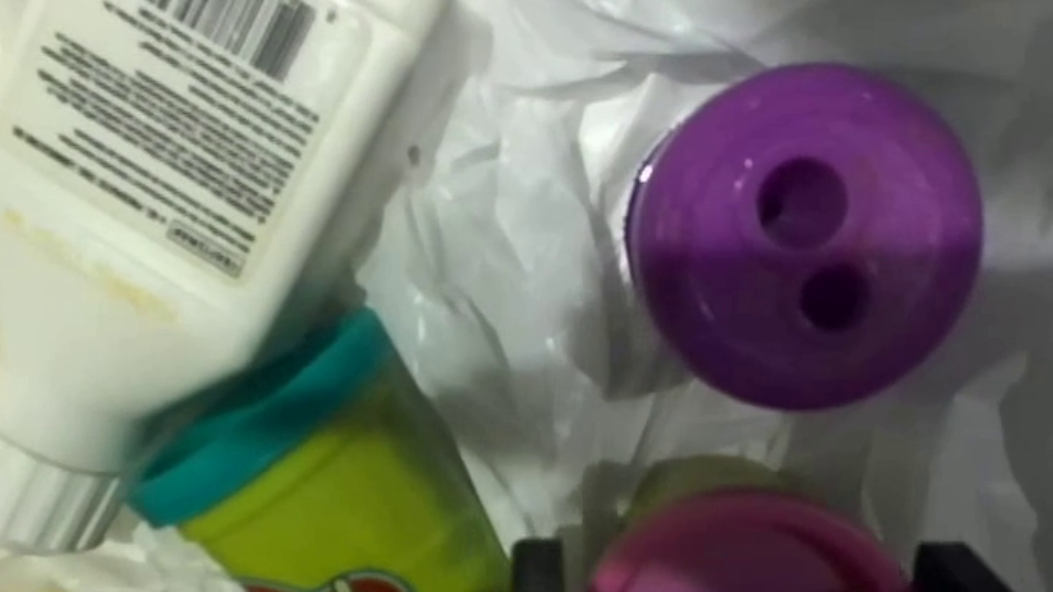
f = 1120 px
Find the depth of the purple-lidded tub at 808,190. around 14.5 cm
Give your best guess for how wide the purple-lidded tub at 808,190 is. around 4.5 cm
